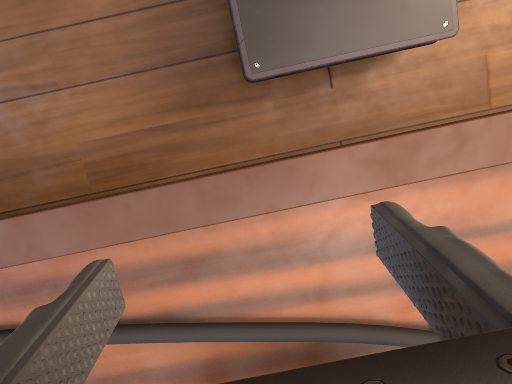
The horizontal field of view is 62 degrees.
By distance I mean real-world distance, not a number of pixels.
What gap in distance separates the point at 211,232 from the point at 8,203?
36.78 inches

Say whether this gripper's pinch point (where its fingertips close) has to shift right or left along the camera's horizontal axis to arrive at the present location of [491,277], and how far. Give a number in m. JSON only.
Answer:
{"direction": "right", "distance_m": 0.063}

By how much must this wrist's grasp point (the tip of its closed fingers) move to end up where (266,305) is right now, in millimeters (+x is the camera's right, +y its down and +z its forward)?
(13, 67, 176)

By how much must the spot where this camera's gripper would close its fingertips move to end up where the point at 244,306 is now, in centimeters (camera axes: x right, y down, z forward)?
(-0.5, 6.8, 17.6)

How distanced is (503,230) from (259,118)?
743 millimetres

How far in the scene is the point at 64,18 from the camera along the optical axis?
3.187 ft

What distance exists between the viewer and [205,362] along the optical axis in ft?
1.220

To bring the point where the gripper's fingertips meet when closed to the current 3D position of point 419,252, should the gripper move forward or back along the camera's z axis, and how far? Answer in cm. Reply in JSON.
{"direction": "back", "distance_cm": 5.6}

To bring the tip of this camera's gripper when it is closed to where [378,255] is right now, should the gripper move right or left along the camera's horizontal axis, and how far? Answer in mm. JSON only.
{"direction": "right", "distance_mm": 56}

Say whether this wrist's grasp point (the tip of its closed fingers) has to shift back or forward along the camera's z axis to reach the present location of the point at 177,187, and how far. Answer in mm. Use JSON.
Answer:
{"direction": "forward", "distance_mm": 145}

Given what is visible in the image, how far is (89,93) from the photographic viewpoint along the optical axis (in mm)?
1012

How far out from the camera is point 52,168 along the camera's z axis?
105.4 centimetres

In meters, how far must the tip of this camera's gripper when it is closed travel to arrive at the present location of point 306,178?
0.156

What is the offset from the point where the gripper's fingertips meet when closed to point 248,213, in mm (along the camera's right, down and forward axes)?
(-1, -11, 151)

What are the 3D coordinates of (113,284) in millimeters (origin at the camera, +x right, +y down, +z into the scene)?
(-59, 38, 177)

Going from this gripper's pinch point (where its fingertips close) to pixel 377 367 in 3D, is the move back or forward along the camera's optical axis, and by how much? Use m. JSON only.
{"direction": "back", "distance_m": 0.116}

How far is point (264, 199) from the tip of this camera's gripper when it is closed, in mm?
151

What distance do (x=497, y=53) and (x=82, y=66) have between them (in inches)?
38.23

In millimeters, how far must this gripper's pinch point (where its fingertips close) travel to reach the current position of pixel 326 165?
162

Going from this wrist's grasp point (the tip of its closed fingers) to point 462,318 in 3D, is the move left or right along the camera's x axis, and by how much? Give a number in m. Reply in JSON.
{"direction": "right", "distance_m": 0.055}
